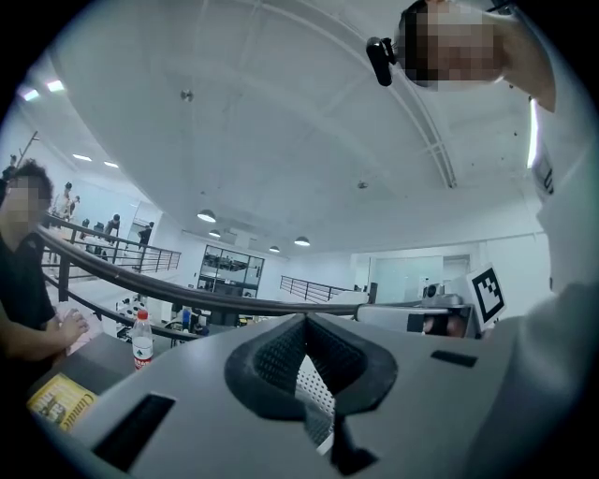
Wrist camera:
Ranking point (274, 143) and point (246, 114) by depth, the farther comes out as point (274, 143).
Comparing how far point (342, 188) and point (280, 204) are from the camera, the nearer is point (342, 188).
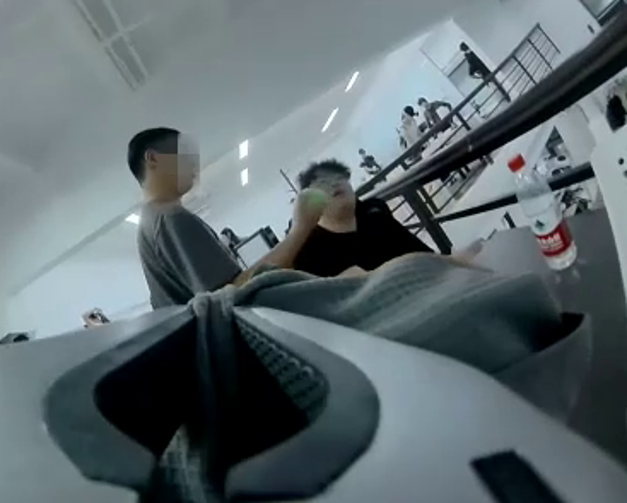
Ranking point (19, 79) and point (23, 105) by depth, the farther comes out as point (23, 105).
